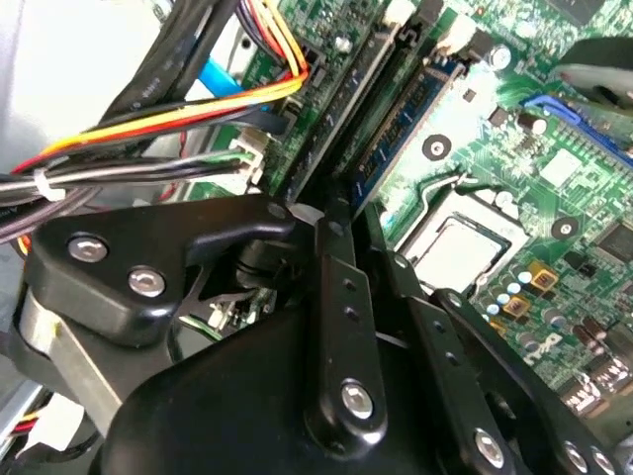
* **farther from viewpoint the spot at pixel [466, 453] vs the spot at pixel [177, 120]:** The spot at pixel [177, 120]
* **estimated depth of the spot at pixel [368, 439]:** 61 mm
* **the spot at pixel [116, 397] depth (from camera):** 63 mm
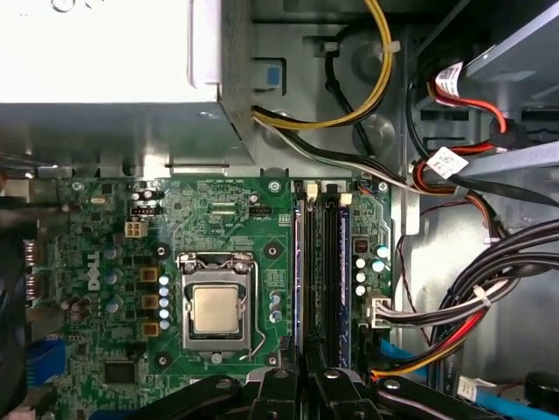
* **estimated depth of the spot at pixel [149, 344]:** 236 mm
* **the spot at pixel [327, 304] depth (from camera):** 229 mm
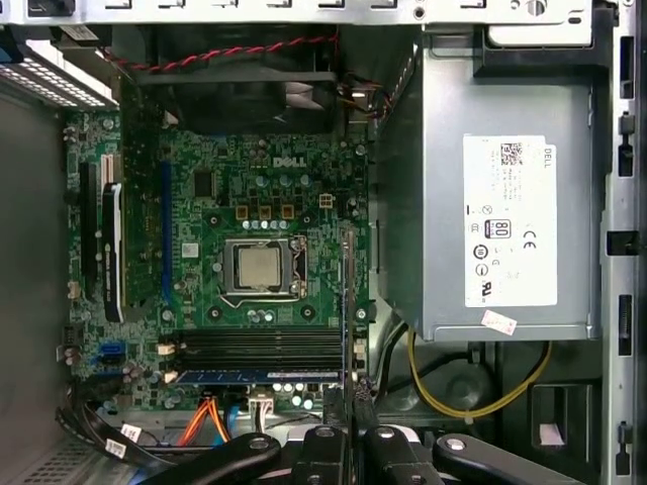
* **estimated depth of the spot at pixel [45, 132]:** 305 mm
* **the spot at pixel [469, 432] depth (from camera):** 333 mm
